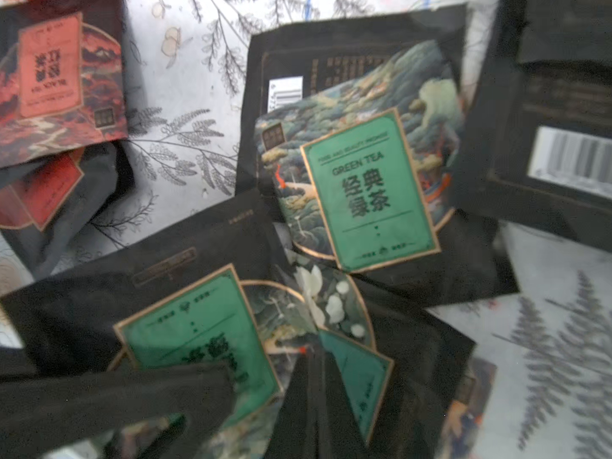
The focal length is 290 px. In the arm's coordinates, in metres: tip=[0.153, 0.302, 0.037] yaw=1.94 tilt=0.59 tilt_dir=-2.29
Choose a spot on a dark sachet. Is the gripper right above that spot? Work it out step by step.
Dark sachet: at (592, 156)
Spot straight below the gripper: (328, 349)
Offset right in the picture ~ 0.083 m
Offset up in the picture ~ 0.065 m
Picture right, in the arm's axes = (cos(yaw), sin(yaw)) = (cos(1.94), sin(1.94)) = (-0.361, 0.933)
Picture up, in the arm's axes = (-sin(yaw), cos(yaw)) = (-0.933, -0.361)
Move = offset right * picture right + offset up * picture up = 0.083 * (-0.361, 0.933) + 0.065 * (-0.933, -0.361) = (-0.091, 0.054) m
Target = tip + move = (0.153, 0.302) + (-0.091, 0.054) = (0.062, 0.356) m
Distance to move = sqrt((-0.091)**2 + 0.054**2) = 0.106 m
Lined up (within 0.02 m)? 0.106 >= 0.02, so no
